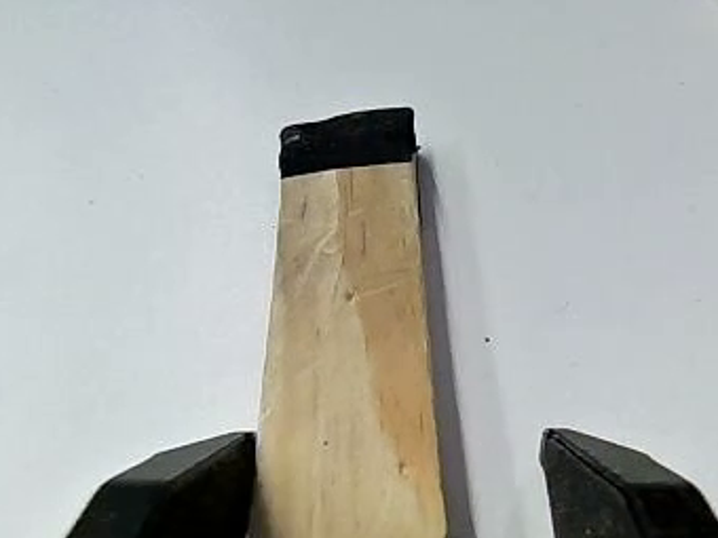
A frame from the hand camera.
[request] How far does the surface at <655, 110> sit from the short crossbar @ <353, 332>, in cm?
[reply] Roughly 10.5 centimetres
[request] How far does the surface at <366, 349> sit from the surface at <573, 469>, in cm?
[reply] Roughly 4.0 centimetres
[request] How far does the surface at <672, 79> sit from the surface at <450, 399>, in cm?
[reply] Roughly 11.2 centimetres
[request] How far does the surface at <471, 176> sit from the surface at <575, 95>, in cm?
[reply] Roughly 4.0 centimetres
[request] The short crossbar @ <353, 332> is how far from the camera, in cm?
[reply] Roughly 10.8 centimetres
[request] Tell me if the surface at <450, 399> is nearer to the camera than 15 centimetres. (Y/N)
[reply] Y
